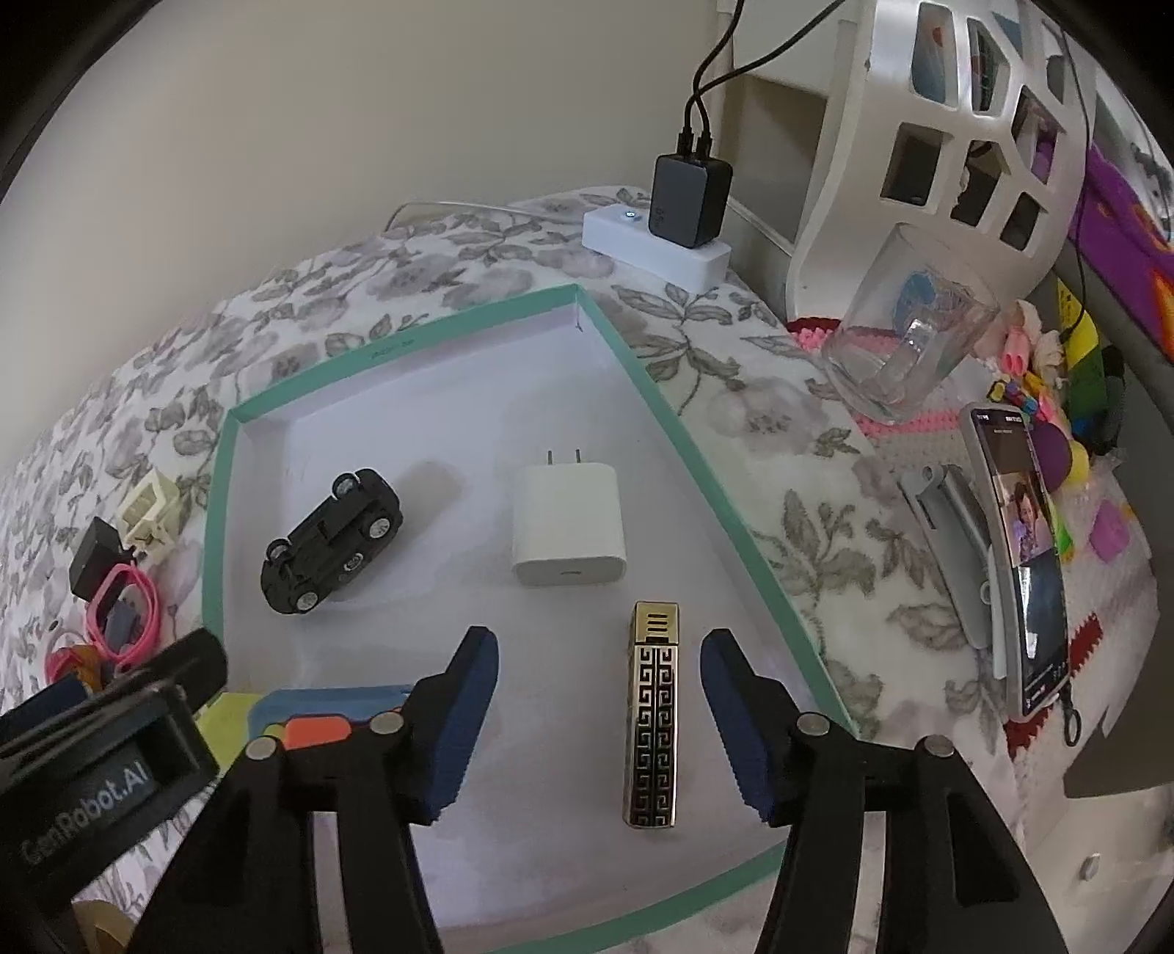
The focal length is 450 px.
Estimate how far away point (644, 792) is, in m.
0.126
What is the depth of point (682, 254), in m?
0.278
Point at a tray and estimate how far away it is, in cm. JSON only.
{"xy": [536, 862], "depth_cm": 12.8}
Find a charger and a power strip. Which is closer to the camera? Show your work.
Charger: pixel (569, 528), depth ≈ 16.6 cm
Power strip: pixel (613, 230), depth ≈ 29.7 cm
Depths: 16.6 < 29.7
Answer: charger
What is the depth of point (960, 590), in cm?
17.9
